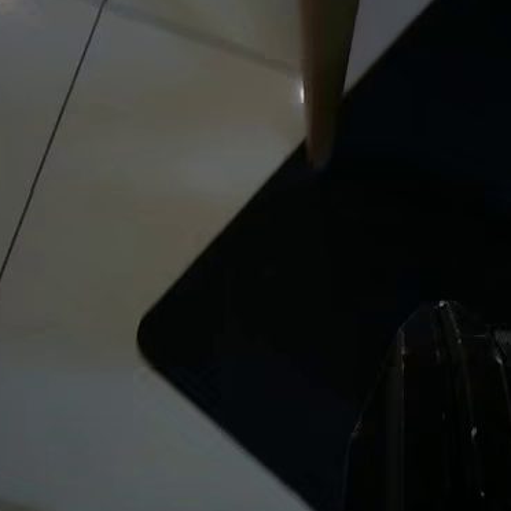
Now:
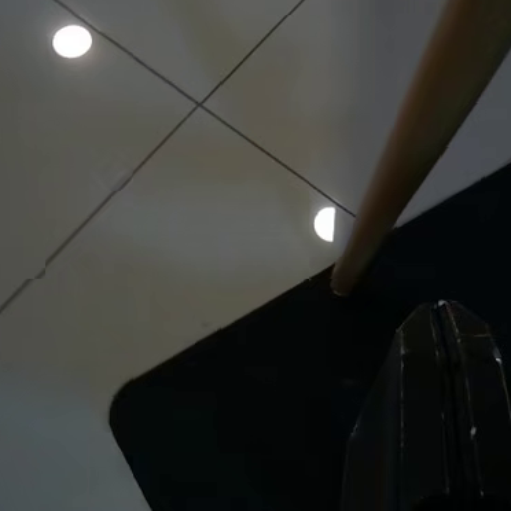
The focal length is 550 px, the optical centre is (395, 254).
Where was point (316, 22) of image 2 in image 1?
out of view
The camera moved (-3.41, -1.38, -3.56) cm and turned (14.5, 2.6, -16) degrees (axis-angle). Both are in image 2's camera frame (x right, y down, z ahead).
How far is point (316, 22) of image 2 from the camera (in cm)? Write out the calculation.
In image 1: out of view, so can't triangulate
Depth by eye ≈ 75.0 cm
